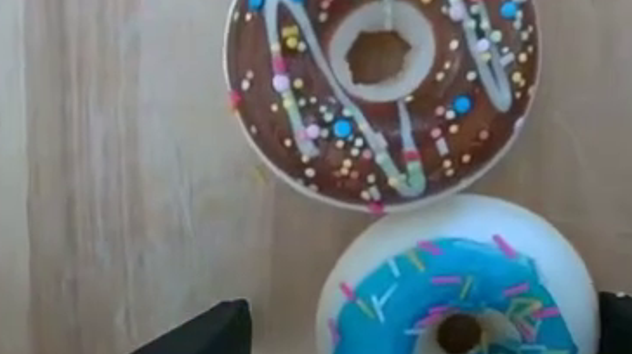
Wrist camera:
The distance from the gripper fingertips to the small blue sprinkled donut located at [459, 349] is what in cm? 1.2
